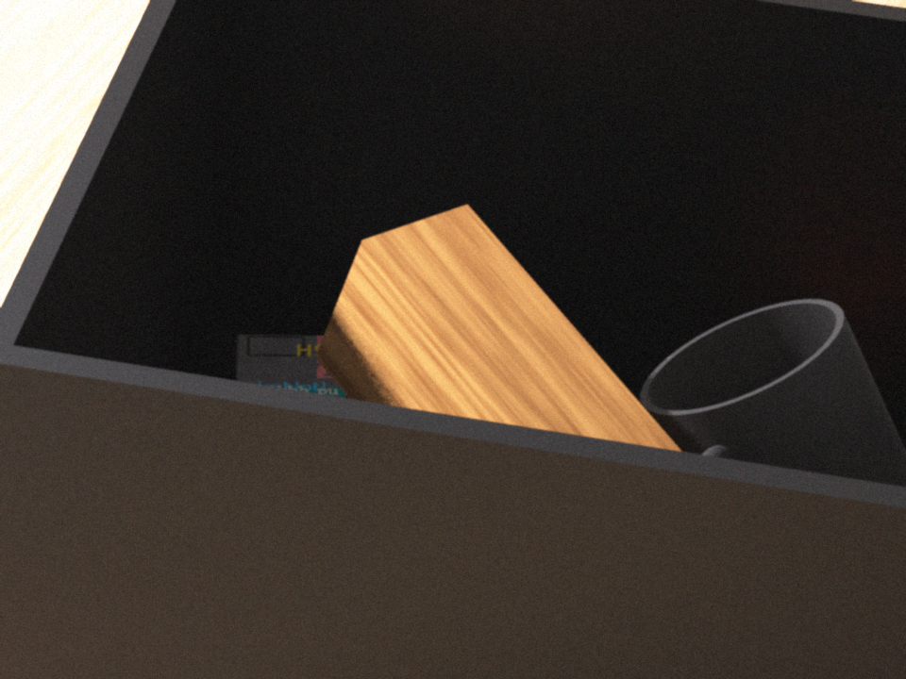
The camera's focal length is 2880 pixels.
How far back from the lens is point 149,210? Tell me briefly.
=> 1.16 m or so.
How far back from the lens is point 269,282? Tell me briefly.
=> 1.31 m or so.
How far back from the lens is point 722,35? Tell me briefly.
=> 1.18 m or so.
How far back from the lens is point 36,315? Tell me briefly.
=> 1.00 m or so.
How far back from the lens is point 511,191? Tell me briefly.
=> 1.25 m or so.
